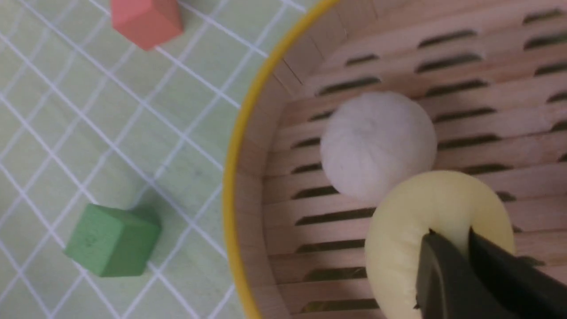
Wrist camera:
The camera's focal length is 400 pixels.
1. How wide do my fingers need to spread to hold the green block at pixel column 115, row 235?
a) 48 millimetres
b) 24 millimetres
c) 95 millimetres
a)
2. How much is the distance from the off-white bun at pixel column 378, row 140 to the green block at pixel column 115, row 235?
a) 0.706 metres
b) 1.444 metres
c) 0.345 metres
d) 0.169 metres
d)
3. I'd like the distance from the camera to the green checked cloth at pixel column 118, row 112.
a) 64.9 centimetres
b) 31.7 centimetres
b)
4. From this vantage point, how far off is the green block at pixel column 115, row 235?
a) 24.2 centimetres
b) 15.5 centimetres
a)
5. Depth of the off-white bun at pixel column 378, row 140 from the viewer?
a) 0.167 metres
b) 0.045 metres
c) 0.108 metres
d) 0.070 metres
a)
